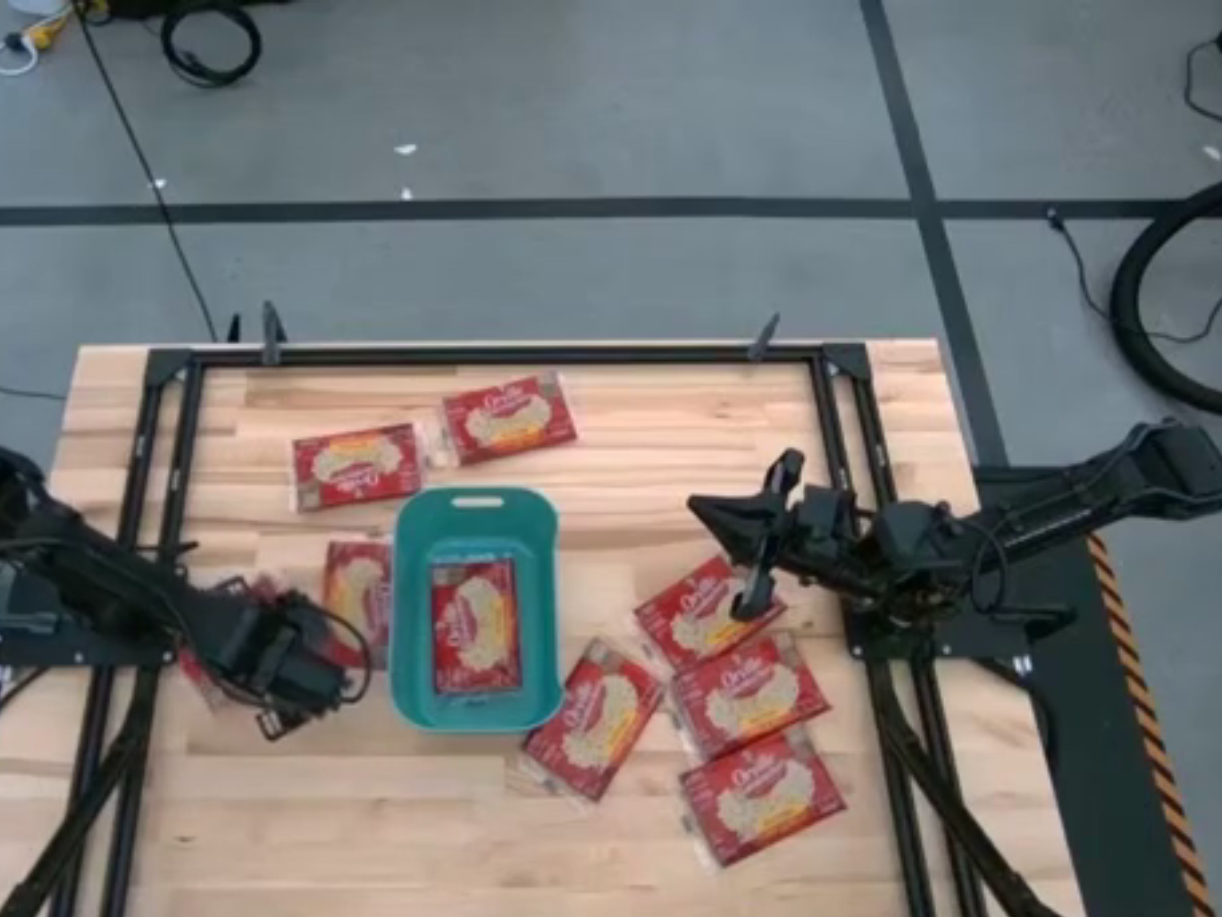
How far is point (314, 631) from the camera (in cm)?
92.6
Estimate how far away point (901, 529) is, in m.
0.752
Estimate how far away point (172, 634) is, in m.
0.747
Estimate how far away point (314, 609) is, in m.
0.936
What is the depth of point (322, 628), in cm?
93.1
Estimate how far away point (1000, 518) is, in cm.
81.1
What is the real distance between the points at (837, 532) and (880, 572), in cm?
5.7
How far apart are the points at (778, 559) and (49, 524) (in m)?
0.644
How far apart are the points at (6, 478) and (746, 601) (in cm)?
64.6
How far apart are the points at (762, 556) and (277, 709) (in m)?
0.529
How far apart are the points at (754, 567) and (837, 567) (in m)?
0.078
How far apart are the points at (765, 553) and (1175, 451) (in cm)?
38.2
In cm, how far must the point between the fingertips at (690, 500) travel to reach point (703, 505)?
1.5
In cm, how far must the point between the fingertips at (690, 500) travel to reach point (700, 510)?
1.6
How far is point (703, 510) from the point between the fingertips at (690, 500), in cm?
1.8
